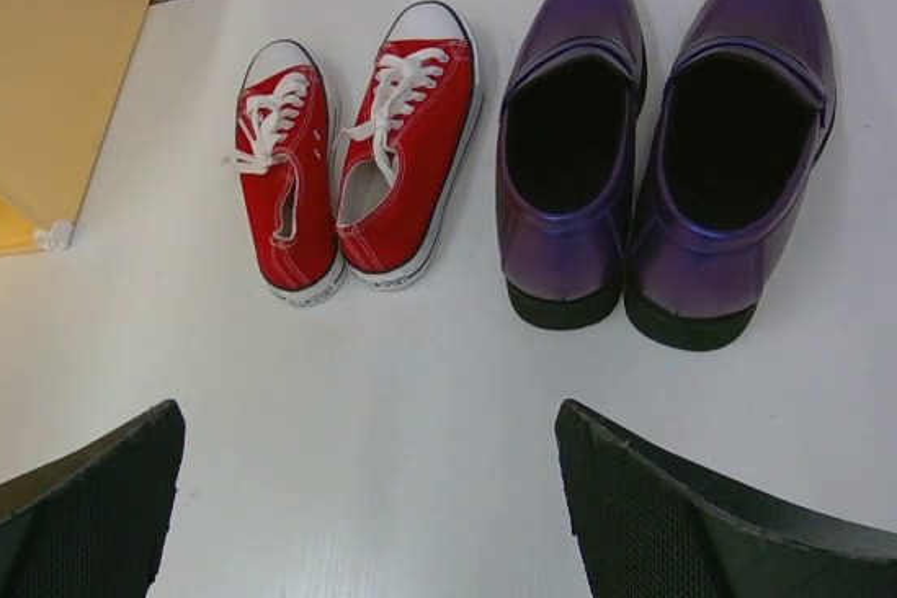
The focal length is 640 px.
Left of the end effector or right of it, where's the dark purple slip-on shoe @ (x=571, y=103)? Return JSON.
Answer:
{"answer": "right"}
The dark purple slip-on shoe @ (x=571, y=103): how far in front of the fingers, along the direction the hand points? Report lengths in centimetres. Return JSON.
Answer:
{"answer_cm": 27.3}
